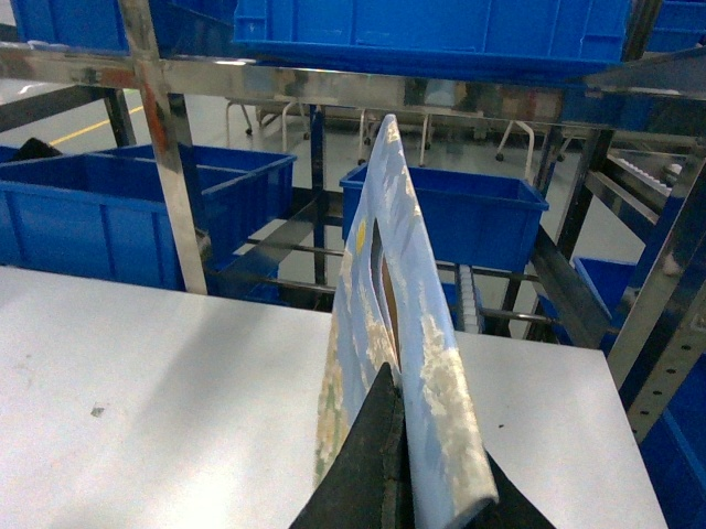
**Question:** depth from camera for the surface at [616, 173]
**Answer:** Roughly 1.02 m

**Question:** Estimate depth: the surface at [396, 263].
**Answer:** Roughly 0.10 m

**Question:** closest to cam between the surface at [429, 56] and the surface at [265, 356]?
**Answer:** The surface at [429, 56]

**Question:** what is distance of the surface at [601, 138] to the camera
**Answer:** Roughly 1.04 m

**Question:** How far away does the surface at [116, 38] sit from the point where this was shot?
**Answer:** Roughly 0.80 m

